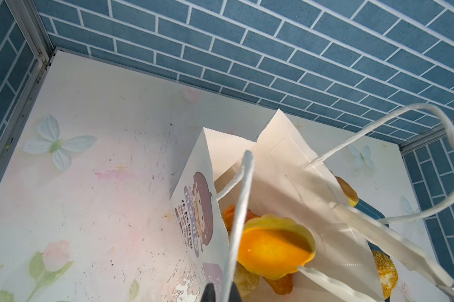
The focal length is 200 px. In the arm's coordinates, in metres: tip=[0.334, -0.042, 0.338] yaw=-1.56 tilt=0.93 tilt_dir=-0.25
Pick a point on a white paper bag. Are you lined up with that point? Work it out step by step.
White paper bag: at (292, 189)
Where the gripper would land if lowered straight down: (157, 276)
Error right in the image ~ 0.117 m
Error up in the image ~ 0.085 m
Image right, in the arm's axes = (cos(yaw), sin(yaw)) = (cos(-1.56), sin(-1.56)) = (0.011, -1.000)
Image up, in the arm's axes = (-sin(yaw), cos(yaw)) = (1.000, 0.011)
Move = error right * image right + error up * image up = 0.117 * (0.011, -1.000) + 0.085 * (1.000, 0.011) = (0.086, -0.116) m
Target = tip + move = (0.334, -0.042) + (0.086, -0.116) = (0.420, -0.158) m
Distance to move = sqrt(0.086**2 + (-0.116)**2) = 0.144 m
Lined up (within 0.02 m)? 0.144 >= 0.02, so no
